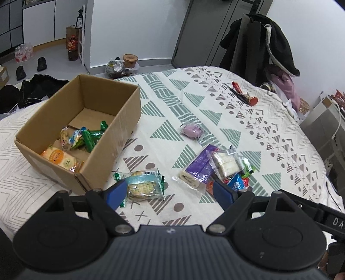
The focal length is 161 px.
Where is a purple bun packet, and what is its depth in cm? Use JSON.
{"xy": [192, 131], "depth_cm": 37.0}
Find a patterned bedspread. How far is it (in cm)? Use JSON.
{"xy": [269, 129], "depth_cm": 49.4}
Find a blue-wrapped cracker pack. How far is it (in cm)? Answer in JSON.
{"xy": [143, 184], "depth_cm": 25.8}
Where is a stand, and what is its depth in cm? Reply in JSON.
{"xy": [258, 43], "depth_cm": 55.3}
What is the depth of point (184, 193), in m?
0.28
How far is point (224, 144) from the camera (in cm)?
39.0
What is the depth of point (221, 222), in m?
0.06
